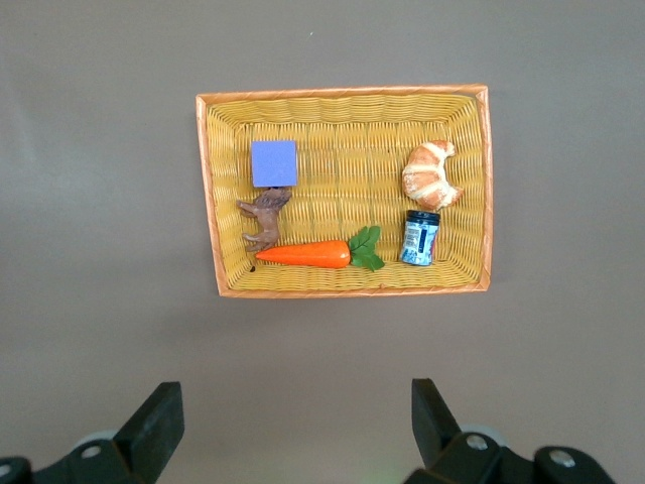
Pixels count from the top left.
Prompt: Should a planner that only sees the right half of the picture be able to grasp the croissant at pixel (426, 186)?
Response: yes

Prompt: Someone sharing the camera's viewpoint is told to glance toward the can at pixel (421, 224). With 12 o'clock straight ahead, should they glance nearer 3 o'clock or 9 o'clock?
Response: 3 o'clock

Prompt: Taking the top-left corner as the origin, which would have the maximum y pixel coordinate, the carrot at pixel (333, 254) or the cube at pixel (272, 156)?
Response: the carrot

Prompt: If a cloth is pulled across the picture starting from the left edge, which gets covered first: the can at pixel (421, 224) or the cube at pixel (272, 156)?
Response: the cube

